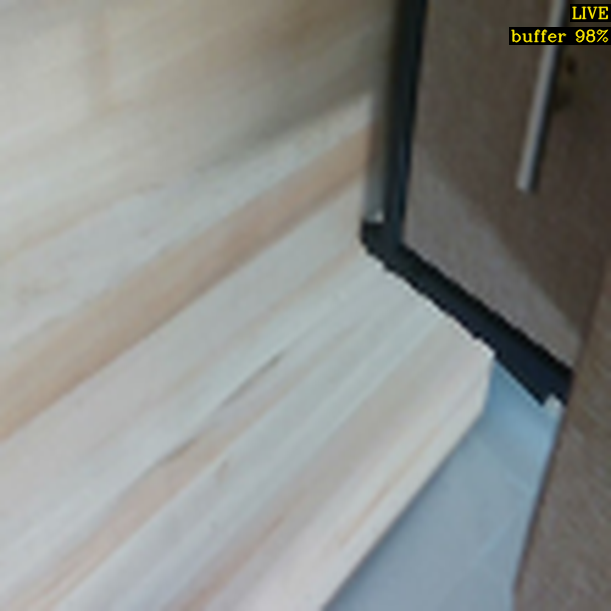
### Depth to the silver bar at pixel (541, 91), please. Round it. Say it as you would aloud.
seventeen inches

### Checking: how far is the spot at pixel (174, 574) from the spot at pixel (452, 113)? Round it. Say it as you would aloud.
thirteen inches

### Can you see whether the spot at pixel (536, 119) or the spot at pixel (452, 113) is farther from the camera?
the spot at pixel (452, 113)

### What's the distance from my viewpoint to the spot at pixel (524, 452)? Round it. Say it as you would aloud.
thirty-six inches

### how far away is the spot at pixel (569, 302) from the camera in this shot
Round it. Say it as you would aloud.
eighteen inches

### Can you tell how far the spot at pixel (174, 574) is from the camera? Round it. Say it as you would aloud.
twenty inches

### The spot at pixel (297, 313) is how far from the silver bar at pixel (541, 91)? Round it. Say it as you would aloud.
eight inches

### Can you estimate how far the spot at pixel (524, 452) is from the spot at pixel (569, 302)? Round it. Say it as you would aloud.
nineteen inches

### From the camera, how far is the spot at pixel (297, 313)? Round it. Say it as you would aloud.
twenty-one inches

